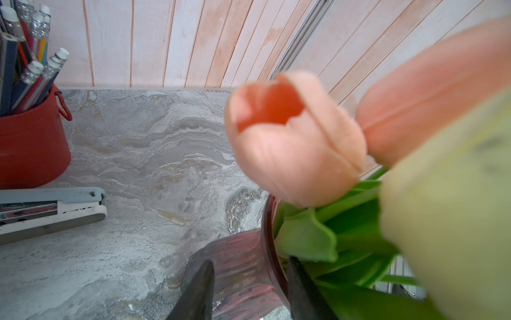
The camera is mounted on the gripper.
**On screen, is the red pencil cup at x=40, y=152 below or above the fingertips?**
Above.

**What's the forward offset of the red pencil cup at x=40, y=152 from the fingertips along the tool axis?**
Approximately 0.123 meters.

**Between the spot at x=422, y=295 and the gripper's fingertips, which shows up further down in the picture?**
The spot at x=422, y=295.

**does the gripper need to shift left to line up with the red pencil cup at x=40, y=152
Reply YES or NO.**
YES.

